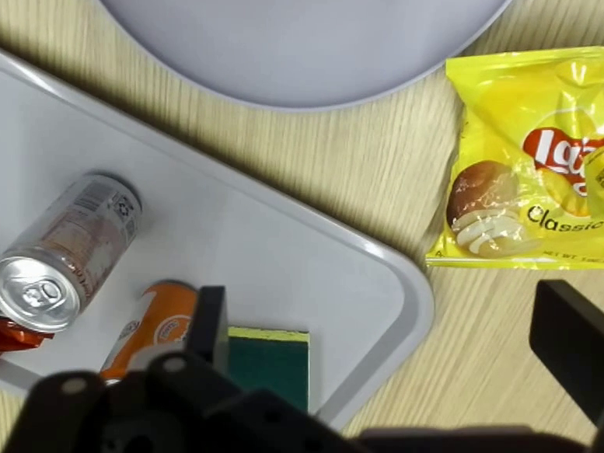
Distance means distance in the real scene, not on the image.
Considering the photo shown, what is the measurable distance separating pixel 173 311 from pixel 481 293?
21.9cm

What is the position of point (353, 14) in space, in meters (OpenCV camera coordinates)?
(0.028, -0.117, 0.321)

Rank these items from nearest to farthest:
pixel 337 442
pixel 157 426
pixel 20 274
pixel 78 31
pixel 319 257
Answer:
1. pixel 337 442
2. pixel 157 426
3. pixel 20 274
4. pixel 78 31
5. pixel 319 257

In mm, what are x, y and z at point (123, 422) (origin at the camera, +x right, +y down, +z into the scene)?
(-35, 38, 108)

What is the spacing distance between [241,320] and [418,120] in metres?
0.202

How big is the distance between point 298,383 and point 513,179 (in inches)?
8.96

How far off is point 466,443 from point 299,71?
0.906ft

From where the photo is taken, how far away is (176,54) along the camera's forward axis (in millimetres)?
341

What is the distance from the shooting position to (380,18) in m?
0.321

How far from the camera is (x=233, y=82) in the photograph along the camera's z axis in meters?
0.348

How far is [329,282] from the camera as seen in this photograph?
0.414 m

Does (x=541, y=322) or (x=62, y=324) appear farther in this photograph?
(x=62, y=324)

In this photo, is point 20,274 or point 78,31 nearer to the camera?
point 20,274

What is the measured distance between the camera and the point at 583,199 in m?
0.325

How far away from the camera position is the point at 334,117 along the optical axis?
35.5cm

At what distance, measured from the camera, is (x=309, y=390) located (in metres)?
0.471

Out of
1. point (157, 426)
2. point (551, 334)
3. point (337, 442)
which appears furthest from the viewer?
point (551, 334)

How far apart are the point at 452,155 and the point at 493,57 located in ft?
0.243

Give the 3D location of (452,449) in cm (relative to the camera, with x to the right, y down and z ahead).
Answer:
(2.5, 3.7, 9.4)

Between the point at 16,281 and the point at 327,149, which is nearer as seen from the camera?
the point at 16,281

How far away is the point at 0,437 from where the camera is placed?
1.809ft

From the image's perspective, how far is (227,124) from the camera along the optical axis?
366 millimetres

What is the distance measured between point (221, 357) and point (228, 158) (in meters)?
0.258
